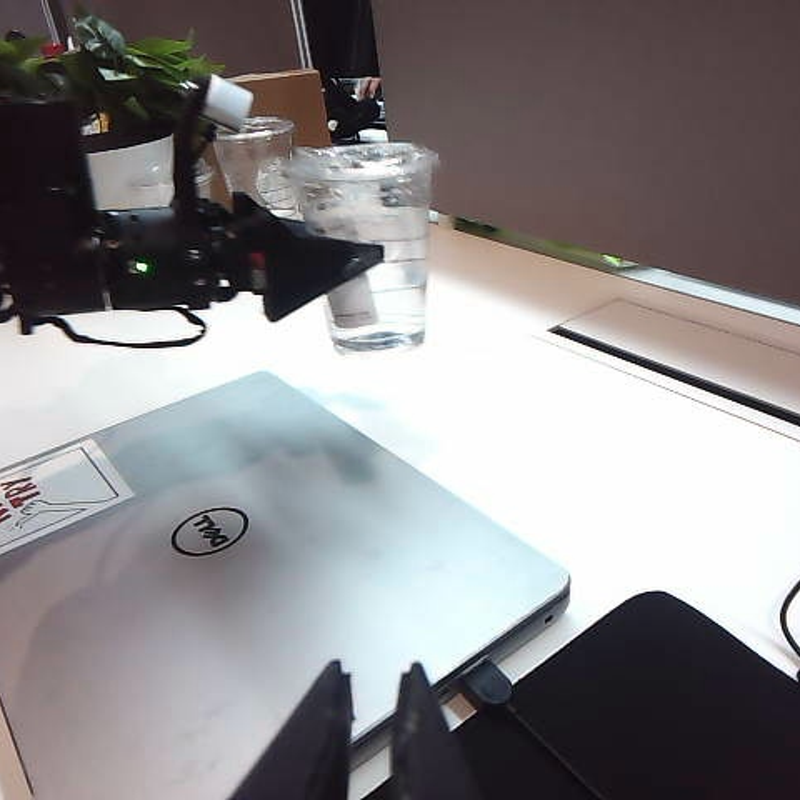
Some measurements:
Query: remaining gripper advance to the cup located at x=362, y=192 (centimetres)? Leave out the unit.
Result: 35.7
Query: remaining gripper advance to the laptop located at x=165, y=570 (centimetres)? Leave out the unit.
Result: 21.9
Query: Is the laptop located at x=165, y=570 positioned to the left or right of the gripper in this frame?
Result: left
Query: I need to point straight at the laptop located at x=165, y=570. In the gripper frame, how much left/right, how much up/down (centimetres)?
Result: left: 13.9 and down: 19.5
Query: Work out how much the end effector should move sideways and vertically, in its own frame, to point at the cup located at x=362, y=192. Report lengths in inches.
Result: left: 1.8 and down: 1.6
